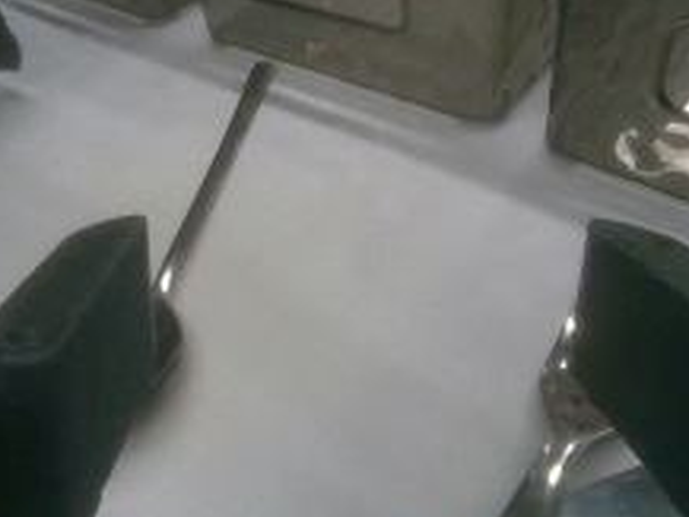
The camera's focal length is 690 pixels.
Next: the surface at x=300, y=309 or the surface at x=74, y=274, which is closer to the camera?
=> surface at x=74, y=274
In this image, which is closer: the surface at x=623, y=118 or the surface at x=198, y=147?
=> surface at x=623, y=118
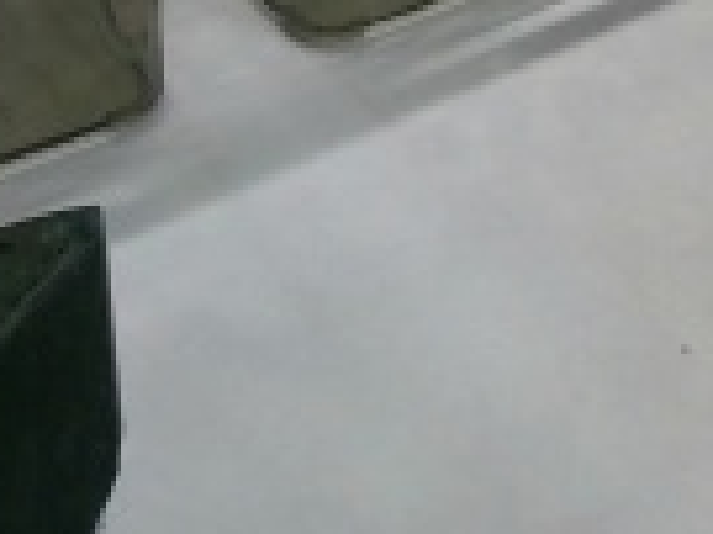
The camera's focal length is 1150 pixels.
Next: the surface at x=625, y=267 or the surface at x=557, y=499, which is closer to the camera?
=> surface at x=557, y=499
In this image, which is closer: the surface at x=271, y=7 or the surface at x=446, y=531?
=> surface at x=446, y=531
